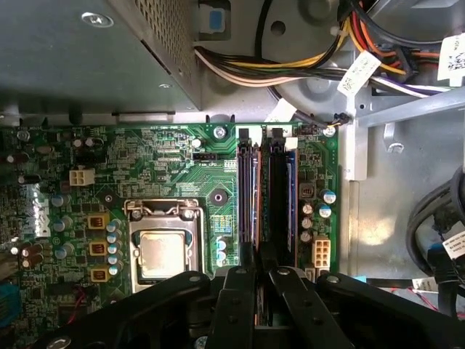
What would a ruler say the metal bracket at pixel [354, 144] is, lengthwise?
Best guess, 1.5 inches.
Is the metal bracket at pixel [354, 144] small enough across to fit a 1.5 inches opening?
yes
